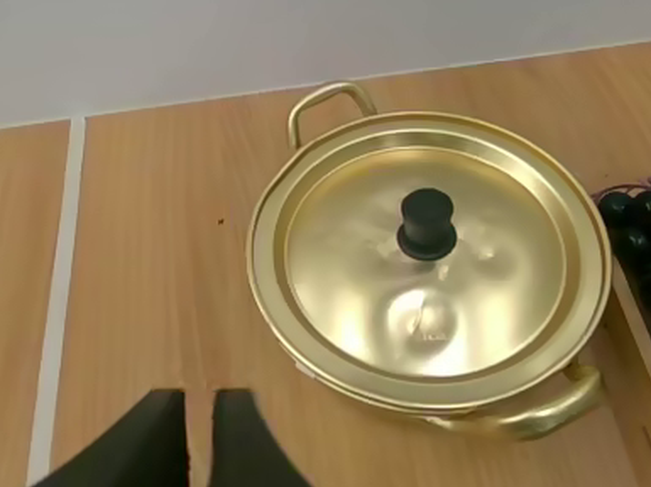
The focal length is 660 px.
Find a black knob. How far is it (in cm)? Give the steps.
Position in the image: (428, 225)
Endpoints: (426, 188), (426, 261)
Size in the image = 261 - 188 = 73 px
Actual size ≈ 3.4 cm
Distance from the camera = focal length × actual size / size in the image = 660 × 3.4 / 73 = 30.7 cm
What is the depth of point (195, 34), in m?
0.451
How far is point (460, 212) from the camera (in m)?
0.323
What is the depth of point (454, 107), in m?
0.467
